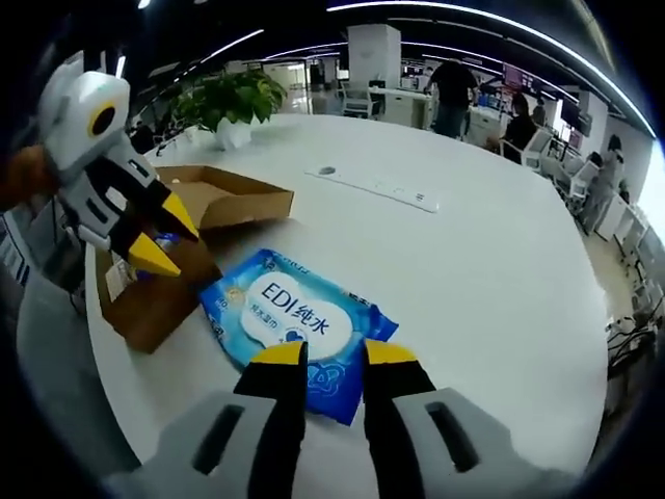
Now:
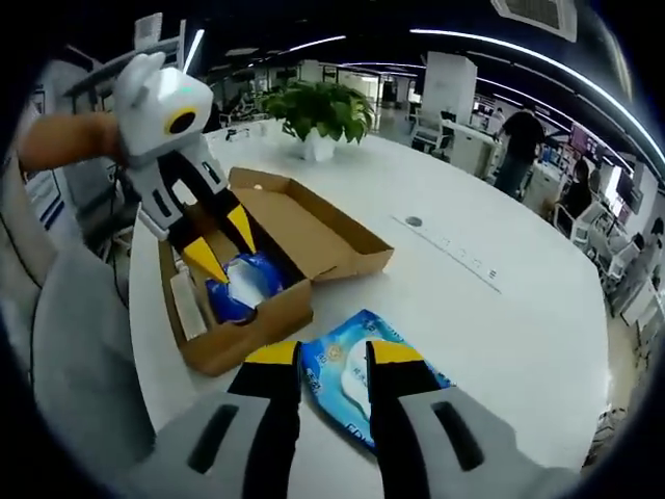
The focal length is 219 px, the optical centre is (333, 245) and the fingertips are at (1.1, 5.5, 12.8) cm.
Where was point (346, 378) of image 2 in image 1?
[245, 317]
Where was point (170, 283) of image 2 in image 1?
[105, 276]
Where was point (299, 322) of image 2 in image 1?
[208, 278]
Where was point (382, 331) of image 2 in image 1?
[280, 264]
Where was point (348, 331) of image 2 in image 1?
[246, 271]
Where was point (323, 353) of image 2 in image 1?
[223, 297]
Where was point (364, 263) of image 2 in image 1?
[253, 207]
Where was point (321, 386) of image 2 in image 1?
[224, 331]
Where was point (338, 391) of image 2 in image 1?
[240, 333]
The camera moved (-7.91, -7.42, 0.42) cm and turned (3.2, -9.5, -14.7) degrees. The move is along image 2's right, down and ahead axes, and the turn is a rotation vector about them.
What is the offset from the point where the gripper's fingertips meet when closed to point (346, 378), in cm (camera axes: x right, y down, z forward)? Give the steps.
Same point in image 1: (245, 317)
Lens distortion: too large to triangulate
Depth by eye ≈ 18.9 cm
Right of the camera ≈ 1.3 cm
Down from the camera ≈ 13.3 cm
Offset = (right, down, depth) − fingertips = (1.3, 13.3, 18.9) − (1.1, 5.5, 12.8) = (0.2, 7.8, 6.1) cm
Between the fingers? no
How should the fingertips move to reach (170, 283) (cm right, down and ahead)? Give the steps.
Same point in image 1: (105, 276)
Lens distortion: too large to triangulate
Depth by eye ≈ 22.9 cm
Right of the camera ≈ -21.5 cm
Down from the camera ≈ 5.0 cm
Offset = (right, down, depth) − fingertips = (-21.5, 5.0, 22.9) − (1.1, 5.5, 12.8) = (-22.6, -0.5, 10.1) cm
Between the fingers? no
